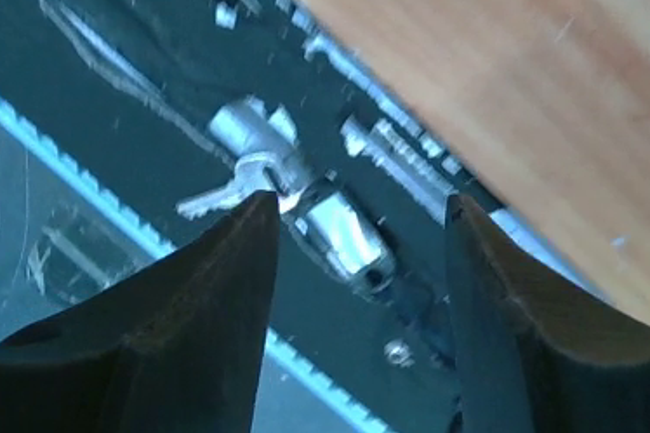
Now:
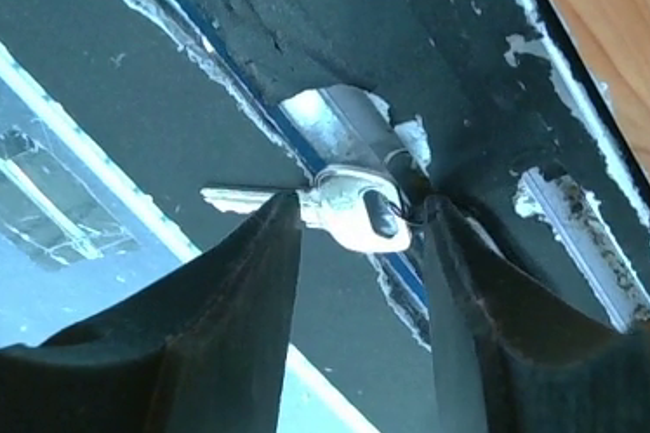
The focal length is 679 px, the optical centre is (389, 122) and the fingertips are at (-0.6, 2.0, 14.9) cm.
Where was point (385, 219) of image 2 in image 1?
[281, 185]
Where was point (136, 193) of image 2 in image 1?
[140, 226]
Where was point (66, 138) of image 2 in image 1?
[93, 199]
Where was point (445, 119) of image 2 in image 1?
[293, 102]
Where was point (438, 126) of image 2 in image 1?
[292, 107]
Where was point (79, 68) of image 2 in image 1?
[96, 140]
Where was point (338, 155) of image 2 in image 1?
[244, 149]
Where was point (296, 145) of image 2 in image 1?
[220, 151]
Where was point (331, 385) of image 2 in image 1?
[318, 370]
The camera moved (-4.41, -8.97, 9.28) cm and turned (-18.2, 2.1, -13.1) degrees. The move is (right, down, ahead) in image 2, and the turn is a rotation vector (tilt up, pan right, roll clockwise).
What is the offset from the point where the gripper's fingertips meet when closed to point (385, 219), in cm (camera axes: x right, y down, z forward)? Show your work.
Same point in image 1: (281, 185)
Lens distortion: small
With the camera's turn undone = (281, 185) rotated by (18.2, -2.1, 13.1) degrees = (265, -62)
Parallax in y = -62 - 219 = -281 px
Pixels from centre = -62 - 122 = -184 px
Depth = (focal length · move down - pixels from centre · move ahead) / parallax = (679 · (-8.97) - (-184) · 9.28) / (-281) = (-6090.63 - (-1707.52)) / (-281) = -4383.11 / (-281) = 15.6 cm
Right of the camera = (x - centre x) · depth / focal length = (385 - 389) · 15.6 / 679 = -0.1 cm
Down from the camera = (y - centre y) · depth / focal length = (219 - 122) · 15.6 / 679 = 2.2 cm
Offset = (right, down, depth) - fingertips = (-0.1, 2.2, 15.6) - (-0.6, 2.0, 14.9) = (0.5, 0.2, 0.7) cm
Would closing now pinch that exact spot? yes
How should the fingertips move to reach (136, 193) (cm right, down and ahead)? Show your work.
Same point in image 1: (140, 226)
Lens distortion: small
With the camera's turn undone = (140, 226) rotated by (18.2, -2.1, 13.1) degrees = (115, -54)
Parallax in y = -54 - 193 = -247 px
Pixels from centre = -54 - 122 = -176 px
Depth = (focal length · move down - pixels from centre · move ahead) / parallax = (679 · (-8.97) - (-176) · 9.28) / (-247) = (-6090.63 - (-1633.28)) / (-247) = -4457.35 / (-247) = 18.0 cm
Right of the camera = (x - centre x) · depth / focal length = (136 - 389) · 18.0 / 679 = -6.7 cm
Down from the camera = (y - centre y) · depth / focal length = (193 - 122) · 18.0 / 679 = 1.9 cm
Offset = (right, down, depth) - fingertips = (-6.7, 1.9, 18.0) - (-0.6, 2.0, 14.9) = (-6.1, -0.1, 3.1) cm
Would closing now pinch that exact spot? no
